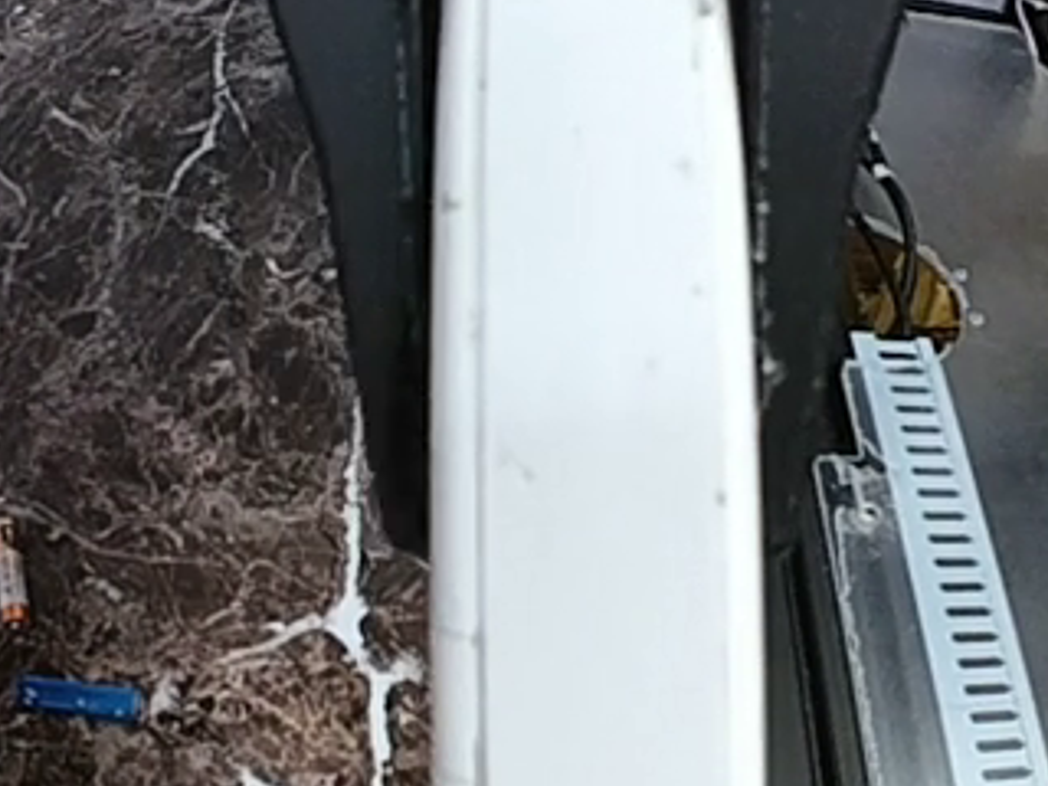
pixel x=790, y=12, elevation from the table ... 11.3in
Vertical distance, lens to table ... 12.9in
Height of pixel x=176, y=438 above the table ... 0.0in
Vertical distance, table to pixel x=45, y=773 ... 0.0in
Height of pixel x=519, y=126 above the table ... 11.0in
